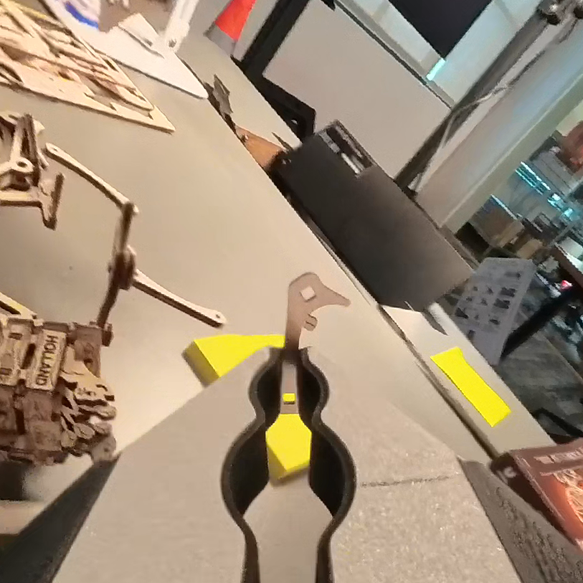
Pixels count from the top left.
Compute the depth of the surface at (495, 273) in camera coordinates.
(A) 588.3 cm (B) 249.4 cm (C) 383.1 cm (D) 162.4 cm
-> B
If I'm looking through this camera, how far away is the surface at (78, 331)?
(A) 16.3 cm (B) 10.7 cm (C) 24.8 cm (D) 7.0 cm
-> A
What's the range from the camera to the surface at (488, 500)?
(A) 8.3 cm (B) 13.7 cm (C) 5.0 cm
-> A
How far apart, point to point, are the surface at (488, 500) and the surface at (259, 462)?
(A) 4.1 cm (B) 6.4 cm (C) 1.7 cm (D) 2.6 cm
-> A
